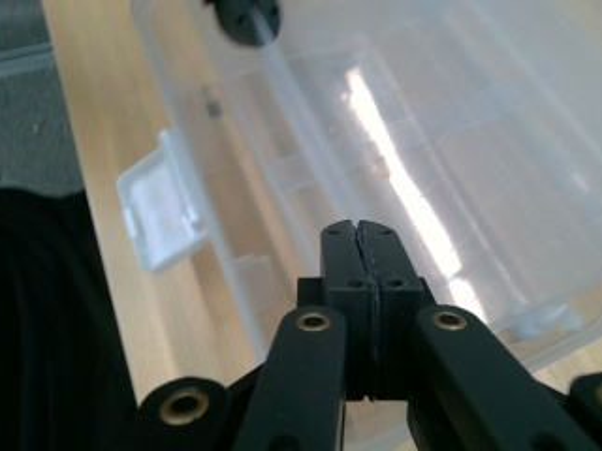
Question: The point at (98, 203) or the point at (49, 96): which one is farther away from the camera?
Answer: That would be the point at (49, 96).

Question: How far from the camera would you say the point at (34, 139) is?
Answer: 43.1 in.

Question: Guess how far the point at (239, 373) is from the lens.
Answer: About 10.6 in.

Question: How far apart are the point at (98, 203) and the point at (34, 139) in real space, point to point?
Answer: I get 37.9 in.

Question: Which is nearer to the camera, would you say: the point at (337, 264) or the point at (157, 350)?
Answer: the point at (337, 264)

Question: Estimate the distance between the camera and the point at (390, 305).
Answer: About 3.0 in.

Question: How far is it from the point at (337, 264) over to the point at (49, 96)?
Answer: ~52.2 in

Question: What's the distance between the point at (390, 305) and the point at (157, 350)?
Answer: 9.4 in or so.

